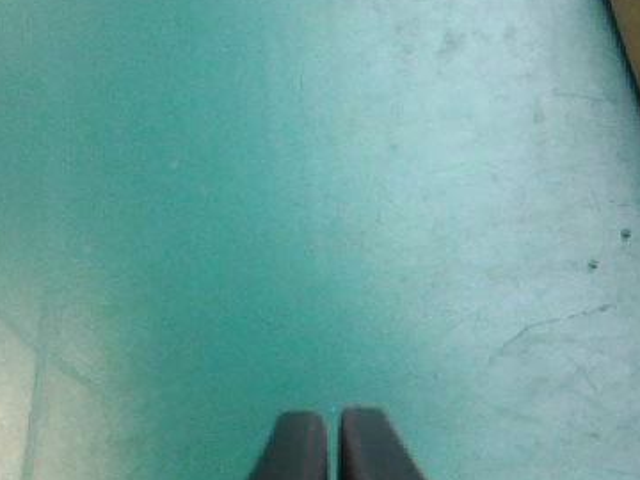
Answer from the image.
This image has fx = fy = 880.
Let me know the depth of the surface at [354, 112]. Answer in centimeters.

Roughly 26.7 centimeters.

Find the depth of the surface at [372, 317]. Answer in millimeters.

Maybe 263 millimeters.

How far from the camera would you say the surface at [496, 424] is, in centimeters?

Maybe 26.0 centimeters.

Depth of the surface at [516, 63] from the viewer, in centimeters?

Somewhere near 26.7 centimeters.

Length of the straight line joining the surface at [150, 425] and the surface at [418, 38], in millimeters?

Estimated: 142 millimeters.

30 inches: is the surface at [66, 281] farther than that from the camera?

Nope.

